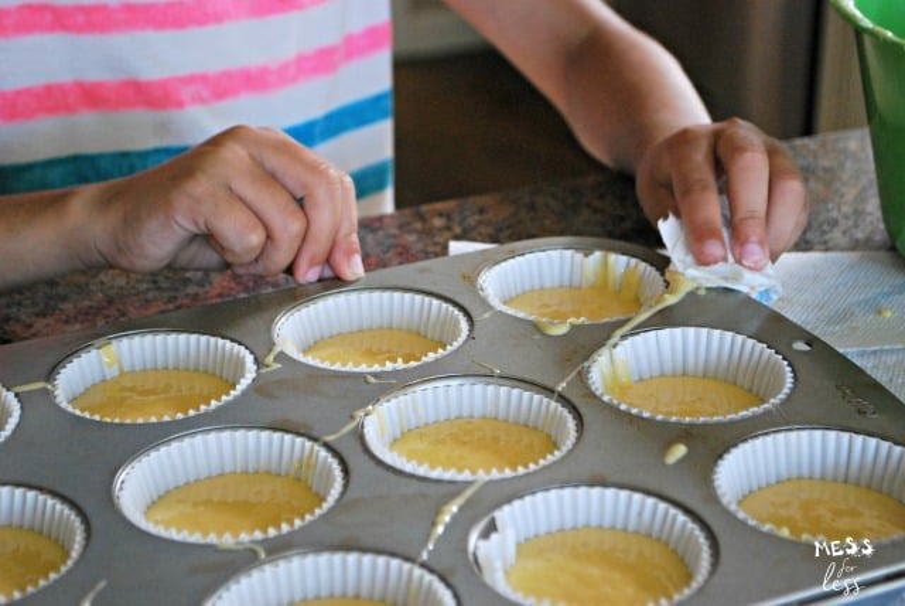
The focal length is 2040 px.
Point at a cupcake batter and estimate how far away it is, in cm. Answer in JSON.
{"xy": [234, 504], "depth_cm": 62.4}
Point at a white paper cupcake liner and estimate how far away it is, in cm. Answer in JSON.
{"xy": [218, 462], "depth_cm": 63.2}
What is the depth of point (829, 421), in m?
0.617
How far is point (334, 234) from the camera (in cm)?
71.3
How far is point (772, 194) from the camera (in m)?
0.724
